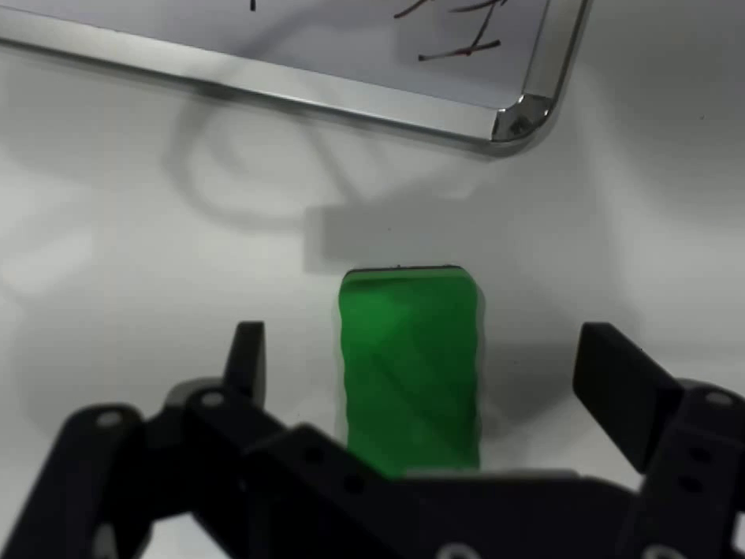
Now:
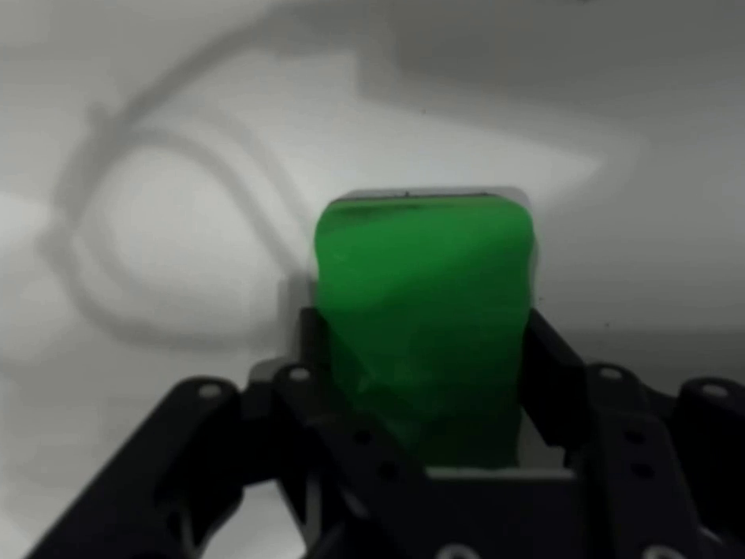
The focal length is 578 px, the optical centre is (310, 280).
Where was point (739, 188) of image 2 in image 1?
[590, 276]
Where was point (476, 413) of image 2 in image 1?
[427, 426]
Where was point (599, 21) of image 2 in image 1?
[495, 176]
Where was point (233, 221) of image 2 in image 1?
[264, 301]
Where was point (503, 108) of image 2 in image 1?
[438, 228]
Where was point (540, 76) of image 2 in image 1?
[461, 208]
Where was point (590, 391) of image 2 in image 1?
on the gripper
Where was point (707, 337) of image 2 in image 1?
hidden
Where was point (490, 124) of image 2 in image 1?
[431, 238]
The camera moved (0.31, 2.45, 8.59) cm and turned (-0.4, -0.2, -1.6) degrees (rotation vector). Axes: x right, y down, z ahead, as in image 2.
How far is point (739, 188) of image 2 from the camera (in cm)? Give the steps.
In image 1: (590, 276)
Lens distortion: small
Without the rotation = (590, 276) rotated by (0.4, 0.2, 1.6) degrees = (593, 280)
Disparity in x = 593 - 739 = -146 px
Pixels from centre = 593 - 310 = 283 px
Depth = (focal length · move right - pixels from centre · move ahead) / disparity = (578 · 0.31 - 283 · 8.59) / (-146) = (179.18 - 2430.97) / (-146) = -2251.79 / (-146) = 15.4 cm
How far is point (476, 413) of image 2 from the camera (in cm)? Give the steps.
In image 1: (427, 426)
Lens distortion: small
Without the rotation = (427, 426) rotated by (0.4, 0.2, 1.6) degrees = (425, 425)
Disparity in x = 425 - 476 = -51 px
Pixels from centre = 425 - 310 = 115 px
Depth = (focal length · move right - pixels from centre · move ahead) / disparity = (578 · 0.31 - 115 · 8.59) / (-51) = (179.18 - 987.85) / (-51) = -808.67 / (-51) = 15.9 cm
